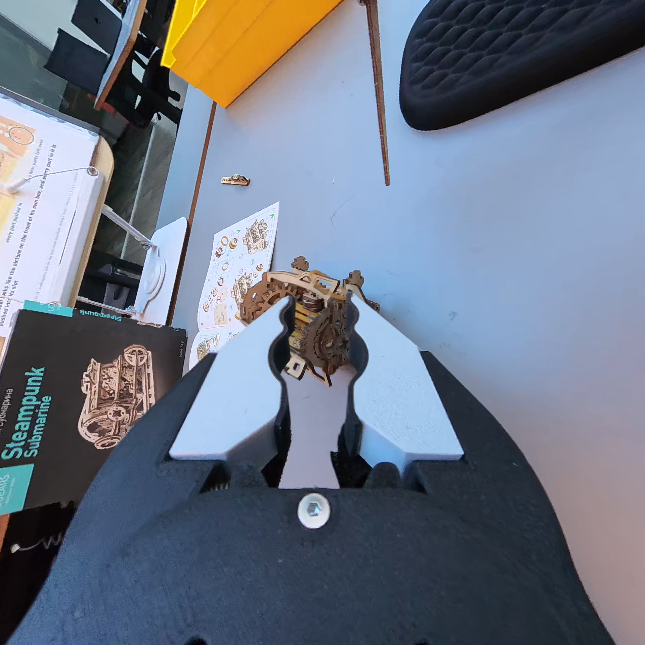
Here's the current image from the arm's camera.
Between the surface at <349, 144> and the surface at <116, 96>, the distance is 297.6 centimetres.
The estimated depth of the surface at <116, 96> from the camera is 214.6 centimetres.
From the viewpoint, the surface at <25, 14> is farther than the surface at <349, 144> by approximately 276.4 centimetres.
From the lens, the surface at <171, 180> is about 59.1 centimetres away.
In this image, the depth of the surface at <259, 165> is roughly 37.5 centimetres.
Going straight from the surface at <403, 375> to the surface at <518, 407> covers 11.2 centimetres.
The 3D distance between the surface at <171, 180> and the surface at <259, 165> comes to 33.8 centimetres.
